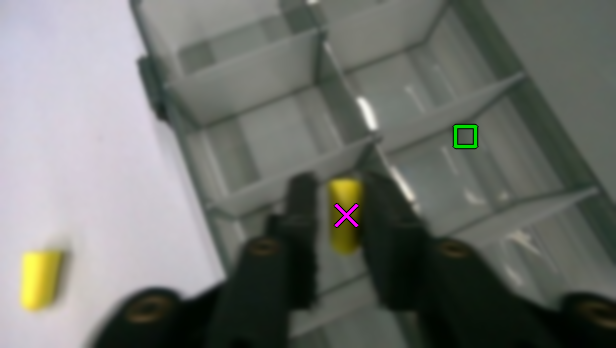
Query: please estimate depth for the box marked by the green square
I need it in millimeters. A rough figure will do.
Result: approximately 155 mm
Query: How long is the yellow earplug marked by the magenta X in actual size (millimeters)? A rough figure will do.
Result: approximately 22 mm
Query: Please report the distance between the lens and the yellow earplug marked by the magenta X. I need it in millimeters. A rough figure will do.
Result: approximately 91 mm
